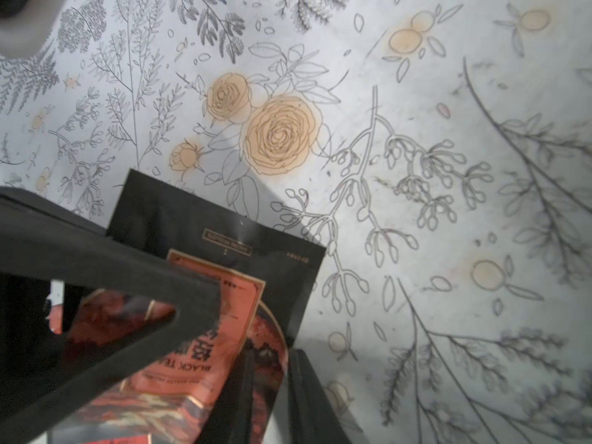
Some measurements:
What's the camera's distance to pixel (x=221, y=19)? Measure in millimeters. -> About 147 millimeters
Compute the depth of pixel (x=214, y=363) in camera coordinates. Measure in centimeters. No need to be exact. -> About 9 centimeters
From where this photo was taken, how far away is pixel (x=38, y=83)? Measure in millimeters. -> About 197 millimeters
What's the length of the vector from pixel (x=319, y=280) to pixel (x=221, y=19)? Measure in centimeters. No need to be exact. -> About 15 centimeters
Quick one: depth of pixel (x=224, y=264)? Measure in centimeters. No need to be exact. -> About 9 centimeters
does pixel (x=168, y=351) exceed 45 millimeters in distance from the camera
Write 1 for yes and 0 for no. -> 1
